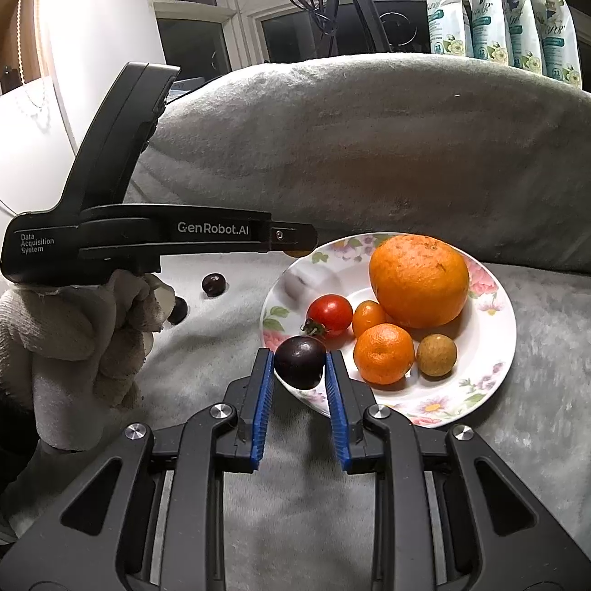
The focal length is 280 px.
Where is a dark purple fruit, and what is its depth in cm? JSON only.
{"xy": [300, 367], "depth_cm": 11.6}
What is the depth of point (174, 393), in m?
0.19
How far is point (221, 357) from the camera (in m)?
0.21
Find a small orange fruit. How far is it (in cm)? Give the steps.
Location: (368, 317)
Edges: (351, 324), (382, 308)
Apparent size = √((382 − 351)² + (324 − 308)²) = 35 px
Physical size ≈ 2.4 cm
Distance from the camera = focal length × physical size ÷ apparent size = 280 × 2.4 ÷ 35 = 19.2 cm
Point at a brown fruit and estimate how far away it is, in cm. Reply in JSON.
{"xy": [436, 355], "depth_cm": 14.8}
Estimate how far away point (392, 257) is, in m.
0.17
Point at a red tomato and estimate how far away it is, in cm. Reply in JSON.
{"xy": [329, 314], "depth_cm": 18.9}
